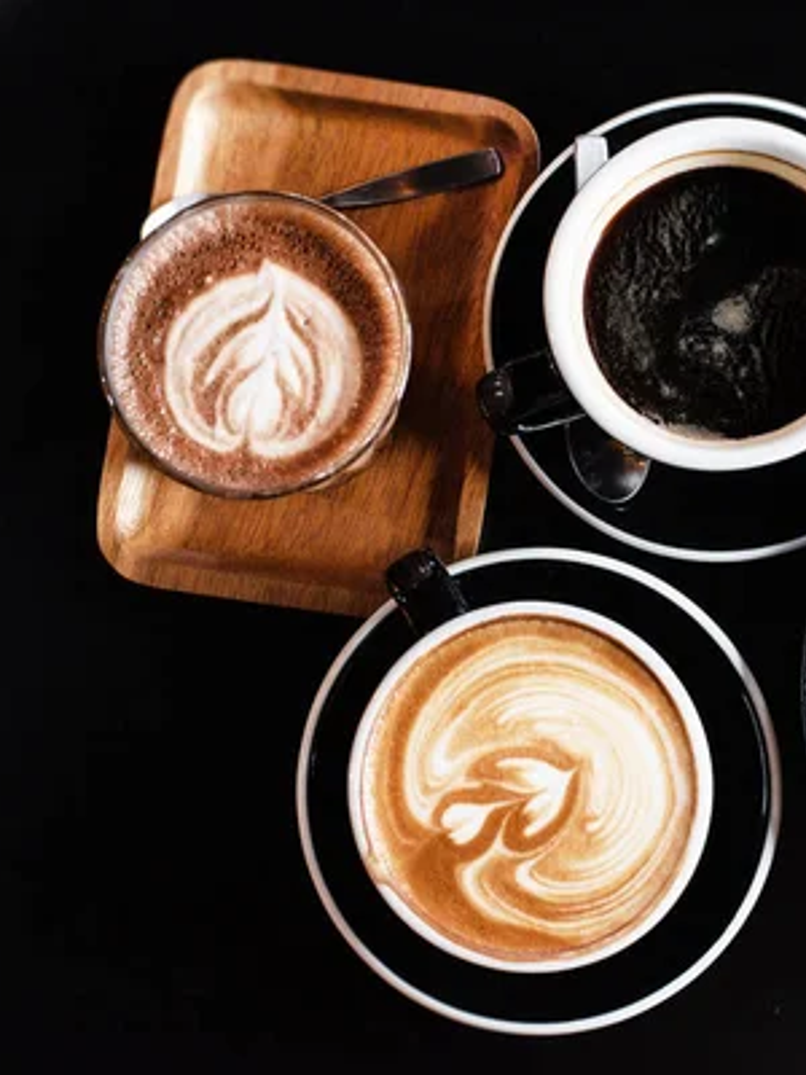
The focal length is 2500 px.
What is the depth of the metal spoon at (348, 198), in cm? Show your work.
Edges: (143, 223), (504, 166)
Real span across the line of sight ≈ 11.9 cm
Span in pixels = √((504 - 143)² + (223 - 166)²) = 365 px
Depth = focal length · real span / span in pixels = 2500 · 11.9 / 365 = 81.5 cm
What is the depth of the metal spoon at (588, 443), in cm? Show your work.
Edges: (574, 145), (618, 507)
Real span across the line of sight ≈ 11.8 cm
Span in pixels = √((618 - 574)² + (507 - 145)²) = 365 px
Depth = focal length · real span / span in pixels = 2500 · 11.8 / 365 = 80.8 cm
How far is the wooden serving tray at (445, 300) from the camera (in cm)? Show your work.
Edges: (365, 76), (281, 608)
Real span across the line of sight ≈ 17.9 cm
Span in pixels = √((365 - 281)² + (608 - 76)²) = 539 px
Depth = focal length · real span / span in pixels = 2500 · 17.9 / 539 = 83.0 cm
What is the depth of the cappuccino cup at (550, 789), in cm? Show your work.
Edges: (529, 600), (529, 972)
Real span across the line of sight ≈ 11.6 cm
Span in pixels = 972 - 600 = 372 px
Depth = focal length · real span / span in pixels = 2500 · 11.6 / 372 = 78.0 cm
